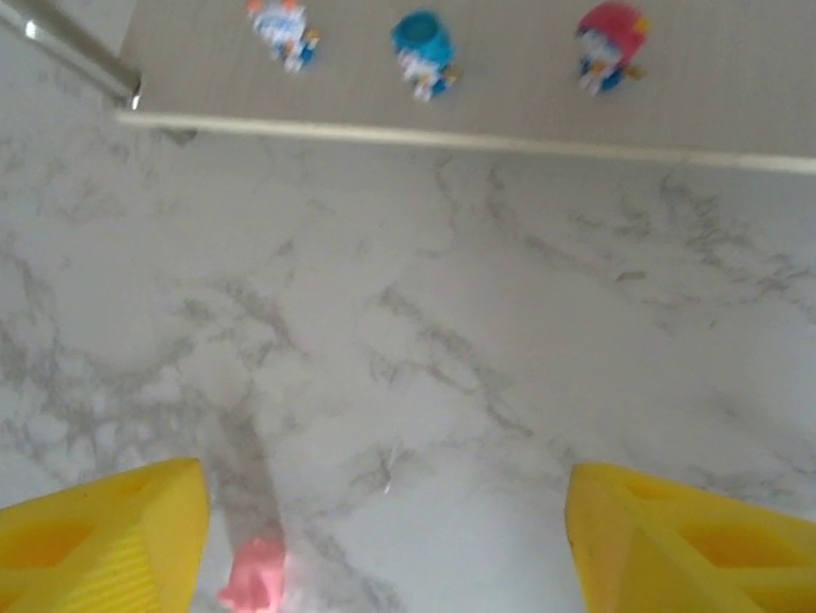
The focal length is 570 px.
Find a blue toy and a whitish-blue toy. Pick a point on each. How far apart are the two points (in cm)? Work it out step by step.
Blue toy: at (423, 54), depth ≈ 28.5 cm
Whitish-blue toy: at (283, 26), depth ≈ 32.5 cm
Difference across the image ≈ 8.3 cm
Depth difference = 32.5 − 28.5 = 4.0 cm
Distance = √(difference across the image² + depth difference²) = √(8.3² + 4.0²) = 9.2 cm
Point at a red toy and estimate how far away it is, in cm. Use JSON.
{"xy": [609, 42], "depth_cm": 25.7}
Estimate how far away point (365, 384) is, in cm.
36.0
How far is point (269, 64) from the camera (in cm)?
36.6
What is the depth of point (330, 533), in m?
0.34
